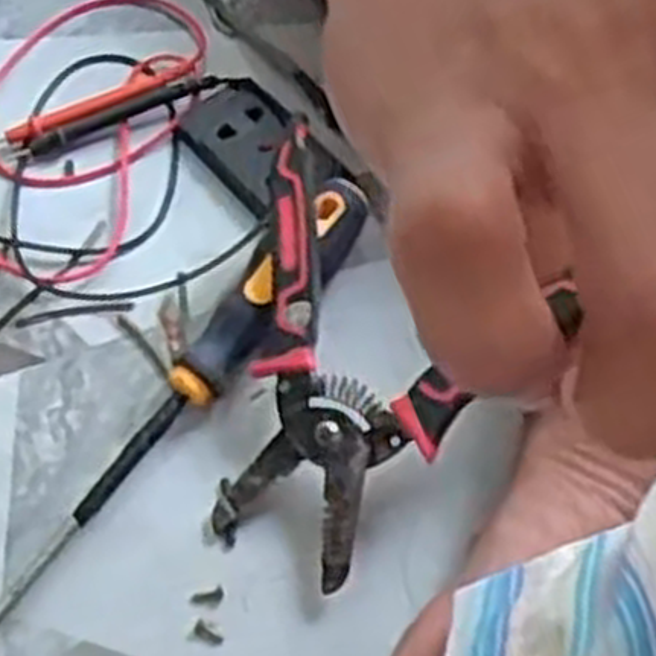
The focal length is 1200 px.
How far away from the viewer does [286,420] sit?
449mm

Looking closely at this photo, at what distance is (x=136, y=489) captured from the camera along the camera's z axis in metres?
0.455

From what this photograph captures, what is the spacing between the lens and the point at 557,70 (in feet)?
0.555

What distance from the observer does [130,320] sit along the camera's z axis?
1.601 feet

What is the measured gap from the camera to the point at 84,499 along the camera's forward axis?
44.1 cm

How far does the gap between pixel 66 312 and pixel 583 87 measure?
0.350 m

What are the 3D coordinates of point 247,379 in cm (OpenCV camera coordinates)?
(-3.1, 1.9, 46.1)

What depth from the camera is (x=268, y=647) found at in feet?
1.419

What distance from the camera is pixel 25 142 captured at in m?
0.518

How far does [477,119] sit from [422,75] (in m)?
0.016

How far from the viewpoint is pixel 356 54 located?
19.8 cm

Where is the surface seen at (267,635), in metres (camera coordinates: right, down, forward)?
(-0.023, 0.105, 0.434)

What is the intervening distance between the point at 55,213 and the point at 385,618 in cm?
21.3

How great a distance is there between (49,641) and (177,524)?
0.061 m

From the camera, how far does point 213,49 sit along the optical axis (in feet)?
1.812

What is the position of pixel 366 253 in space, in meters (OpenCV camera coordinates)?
(0.015, -0.032, 0.508)
